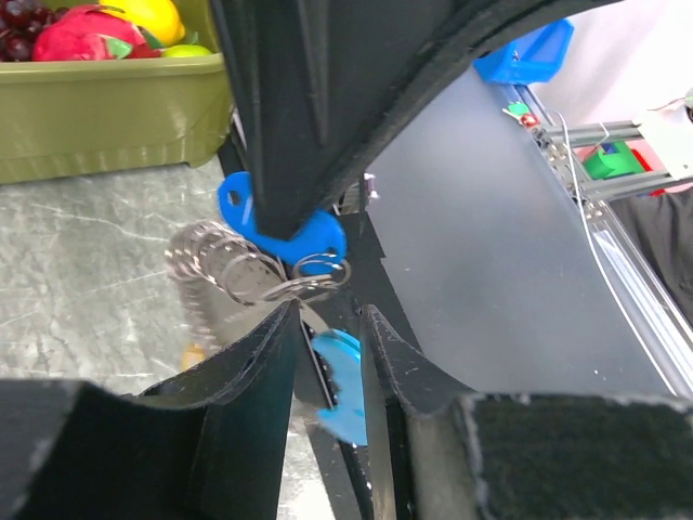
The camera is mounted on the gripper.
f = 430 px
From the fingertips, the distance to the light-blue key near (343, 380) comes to 38 millimeters.
